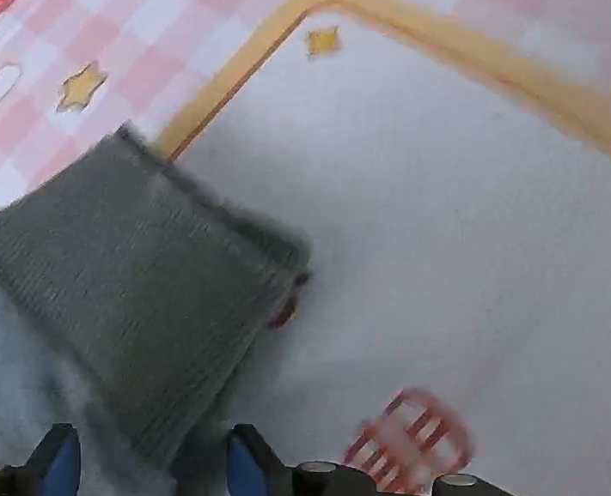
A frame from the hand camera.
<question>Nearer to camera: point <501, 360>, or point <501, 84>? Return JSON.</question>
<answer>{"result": "point <501, 360>"}</answer>
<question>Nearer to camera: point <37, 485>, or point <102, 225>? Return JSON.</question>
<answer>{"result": "point <37, 485>"}</answer>
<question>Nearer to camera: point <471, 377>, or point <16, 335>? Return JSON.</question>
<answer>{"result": "point <16, 335>"}</answer>
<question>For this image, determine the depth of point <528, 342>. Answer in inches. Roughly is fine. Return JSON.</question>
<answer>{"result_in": 6}</answer>
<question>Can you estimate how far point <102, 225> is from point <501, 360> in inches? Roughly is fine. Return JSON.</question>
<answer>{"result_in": 4}</answer>
